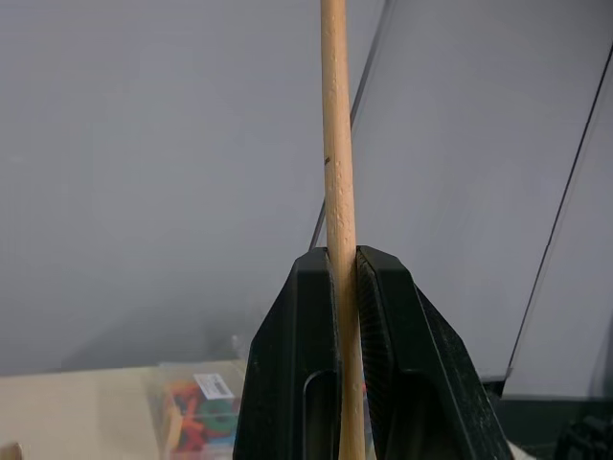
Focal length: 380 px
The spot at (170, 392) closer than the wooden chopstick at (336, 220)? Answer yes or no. no
